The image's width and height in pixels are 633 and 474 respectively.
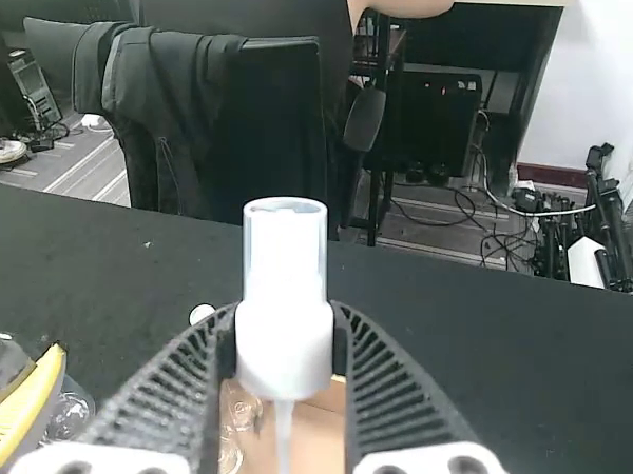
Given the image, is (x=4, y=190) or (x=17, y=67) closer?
(x=4, y=190)

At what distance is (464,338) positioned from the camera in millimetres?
454

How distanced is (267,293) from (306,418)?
1.044 feet

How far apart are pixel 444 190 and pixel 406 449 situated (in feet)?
5.655

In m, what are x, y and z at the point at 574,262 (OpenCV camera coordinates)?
(0.586, 0.059, 1.106)

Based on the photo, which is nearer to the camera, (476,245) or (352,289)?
(352,289)

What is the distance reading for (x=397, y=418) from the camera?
0.299ft

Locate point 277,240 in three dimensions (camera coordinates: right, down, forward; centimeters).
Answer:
(-1.0, 0.1, 11.8)

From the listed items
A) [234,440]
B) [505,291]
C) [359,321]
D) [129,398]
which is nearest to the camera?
[129,398]

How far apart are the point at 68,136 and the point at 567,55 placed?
6.564 feet

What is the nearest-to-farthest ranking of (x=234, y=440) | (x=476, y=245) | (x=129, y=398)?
(x=129, y=398)
(x=234, y=440)
(x=476, y=245)

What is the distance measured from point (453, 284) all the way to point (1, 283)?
1.626 feet

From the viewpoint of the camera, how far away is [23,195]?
0.649 metres

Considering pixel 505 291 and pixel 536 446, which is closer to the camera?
pixel 536 446

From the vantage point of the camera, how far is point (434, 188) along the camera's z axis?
5.723ft

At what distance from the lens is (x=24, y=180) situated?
1908 mm

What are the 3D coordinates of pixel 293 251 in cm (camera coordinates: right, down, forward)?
(-0.6, 0.4, 11.9)

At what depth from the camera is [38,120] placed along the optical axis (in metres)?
2.083

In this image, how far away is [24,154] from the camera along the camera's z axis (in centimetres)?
201.0

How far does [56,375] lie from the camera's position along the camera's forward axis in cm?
26.2

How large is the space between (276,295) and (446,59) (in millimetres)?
1658

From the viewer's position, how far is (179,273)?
527 millimetres

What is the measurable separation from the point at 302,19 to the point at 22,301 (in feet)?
1.723
